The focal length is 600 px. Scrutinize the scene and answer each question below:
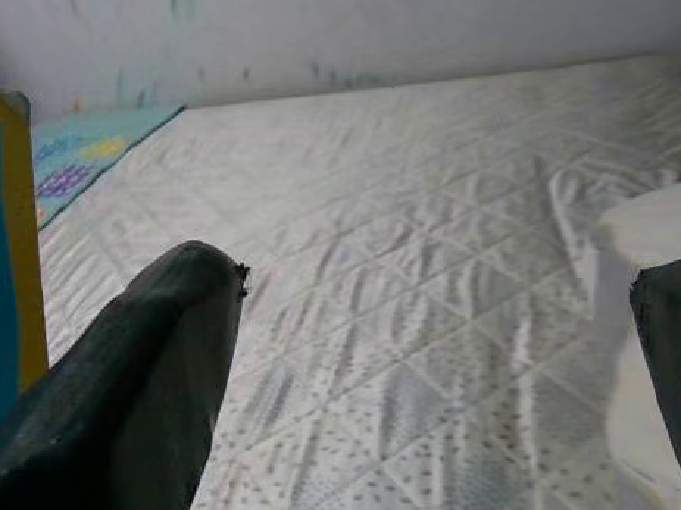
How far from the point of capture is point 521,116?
1.18m

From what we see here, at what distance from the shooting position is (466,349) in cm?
68.0

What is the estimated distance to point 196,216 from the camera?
110.7 cm

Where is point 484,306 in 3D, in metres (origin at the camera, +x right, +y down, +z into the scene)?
(0.179, 0.064, 0.735)

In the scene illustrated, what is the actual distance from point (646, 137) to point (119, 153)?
1.15 m

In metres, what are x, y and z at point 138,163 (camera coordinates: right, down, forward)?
(-0.452, -0.206, 1.397)

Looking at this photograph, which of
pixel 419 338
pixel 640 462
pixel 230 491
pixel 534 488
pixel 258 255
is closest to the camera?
pixel 640 462

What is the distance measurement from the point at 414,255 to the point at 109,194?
730 millimetres

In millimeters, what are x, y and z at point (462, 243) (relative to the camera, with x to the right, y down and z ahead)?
(176, -17, 857)

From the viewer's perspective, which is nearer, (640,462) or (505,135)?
(640,462)

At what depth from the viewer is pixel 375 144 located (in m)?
1.21

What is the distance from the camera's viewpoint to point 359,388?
664 mm

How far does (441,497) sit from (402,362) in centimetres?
17.9

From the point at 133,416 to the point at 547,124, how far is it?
1.17 m

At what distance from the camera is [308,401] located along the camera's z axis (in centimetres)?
66.3

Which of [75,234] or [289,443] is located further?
[75,234]

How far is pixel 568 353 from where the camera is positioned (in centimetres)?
64.3

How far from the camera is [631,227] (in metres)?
0.60

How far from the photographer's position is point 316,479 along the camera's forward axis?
1.890ft

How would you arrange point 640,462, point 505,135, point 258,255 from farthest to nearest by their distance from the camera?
point 505,135 > point 258,255 > point 640,462

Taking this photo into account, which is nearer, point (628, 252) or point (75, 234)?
point (628, 252)

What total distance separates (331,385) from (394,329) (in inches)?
4.30

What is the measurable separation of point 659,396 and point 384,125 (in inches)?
48.44
